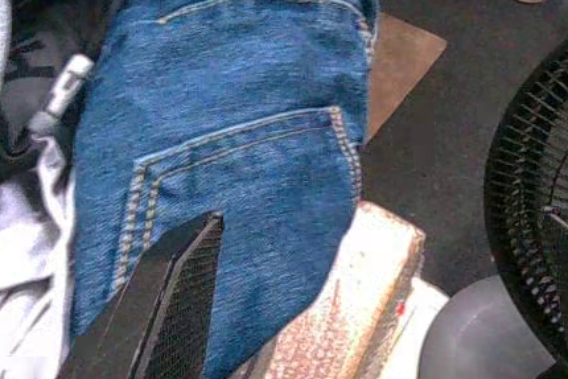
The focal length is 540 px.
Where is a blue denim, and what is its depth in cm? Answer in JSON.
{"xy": [227, 97], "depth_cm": 19.7}
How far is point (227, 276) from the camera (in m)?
0.17
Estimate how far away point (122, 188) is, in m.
0.17
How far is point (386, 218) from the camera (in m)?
0.61
